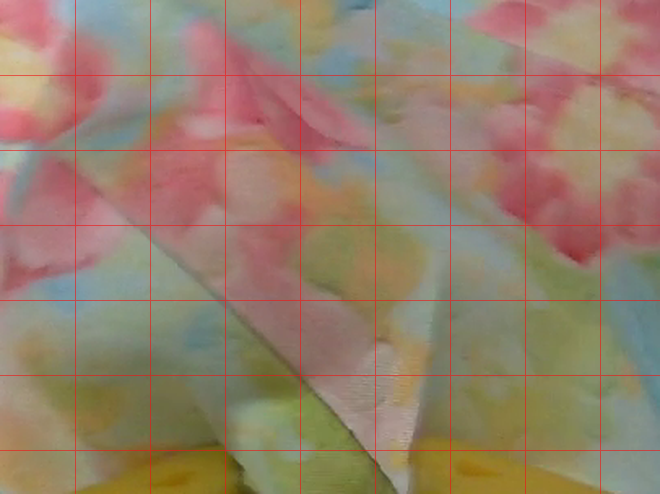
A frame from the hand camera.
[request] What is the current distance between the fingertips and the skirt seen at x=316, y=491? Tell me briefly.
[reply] Approximately 0.5 inches.
